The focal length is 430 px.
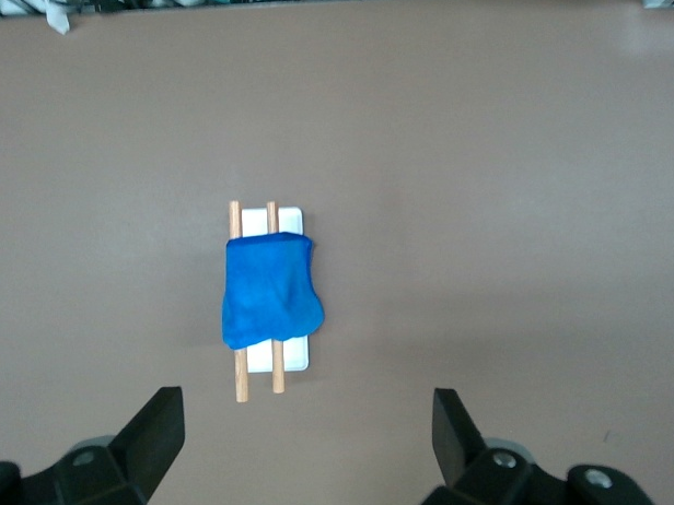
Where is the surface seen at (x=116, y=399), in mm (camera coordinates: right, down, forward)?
(-332, 222, 631)

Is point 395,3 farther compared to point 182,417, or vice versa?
point 395,3

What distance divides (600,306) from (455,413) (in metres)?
0.629

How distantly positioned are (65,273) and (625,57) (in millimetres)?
911

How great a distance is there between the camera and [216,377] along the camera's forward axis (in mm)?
634

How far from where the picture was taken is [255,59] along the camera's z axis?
0.639 m

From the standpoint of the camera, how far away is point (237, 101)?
638 mm

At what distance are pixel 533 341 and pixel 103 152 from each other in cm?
71.0

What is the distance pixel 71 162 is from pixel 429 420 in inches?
26.23

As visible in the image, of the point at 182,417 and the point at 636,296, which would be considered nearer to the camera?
the point at 182,417

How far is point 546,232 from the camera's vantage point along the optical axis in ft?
2.100

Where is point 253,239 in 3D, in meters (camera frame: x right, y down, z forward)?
(-0.101, -0.015, 0.512)

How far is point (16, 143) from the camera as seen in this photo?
2.081ft

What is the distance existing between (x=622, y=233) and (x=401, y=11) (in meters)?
0.476

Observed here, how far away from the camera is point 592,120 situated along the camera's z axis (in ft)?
2.107

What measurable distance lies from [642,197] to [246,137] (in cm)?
60.8

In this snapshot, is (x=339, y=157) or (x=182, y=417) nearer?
(x=182, y=417)

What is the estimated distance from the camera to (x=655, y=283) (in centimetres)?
64.1

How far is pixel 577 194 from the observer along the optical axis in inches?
25.23

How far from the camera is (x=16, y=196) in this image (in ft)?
2.078

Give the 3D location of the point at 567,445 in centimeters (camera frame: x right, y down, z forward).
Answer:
(34.9, 29.3, 63.7)
